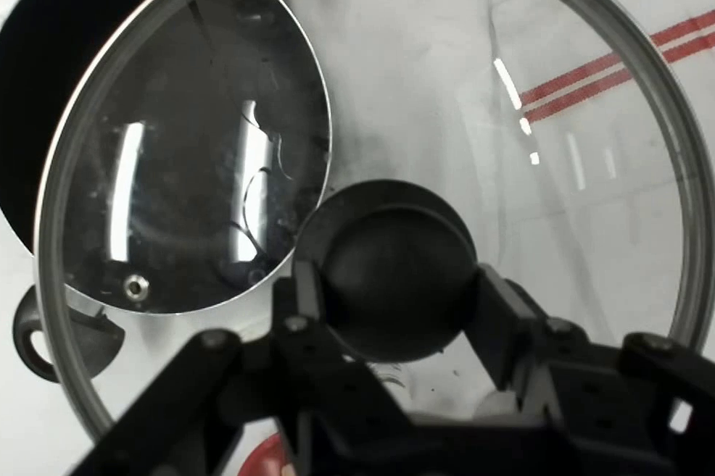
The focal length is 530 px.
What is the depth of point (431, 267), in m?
0.164
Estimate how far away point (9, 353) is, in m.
0.537
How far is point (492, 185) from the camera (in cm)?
42.7
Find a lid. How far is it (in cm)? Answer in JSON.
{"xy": [434, 100], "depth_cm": 42.1}
